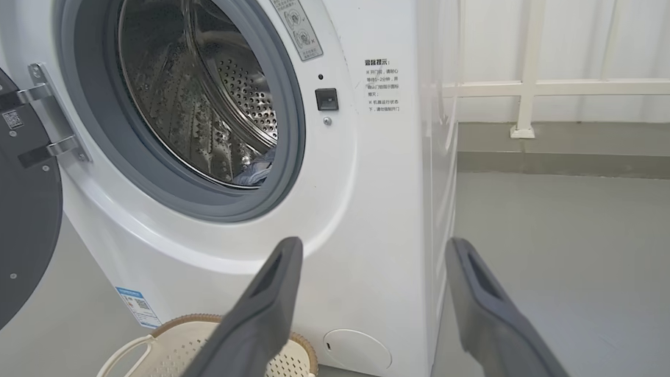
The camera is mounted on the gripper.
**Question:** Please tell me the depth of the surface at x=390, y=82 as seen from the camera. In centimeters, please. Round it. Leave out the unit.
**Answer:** 30

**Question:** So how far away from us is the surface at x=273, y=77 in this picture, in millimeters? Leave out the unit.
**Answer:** 347

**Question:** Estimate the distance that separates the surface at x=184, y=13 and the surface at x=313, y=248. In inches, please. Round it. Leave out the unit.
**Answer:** 20

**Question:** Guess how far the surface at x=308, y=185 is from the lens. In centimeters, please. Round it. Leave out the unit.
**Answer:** 41

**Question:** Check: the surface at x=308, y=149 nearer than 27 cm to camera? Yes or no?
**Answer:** No.

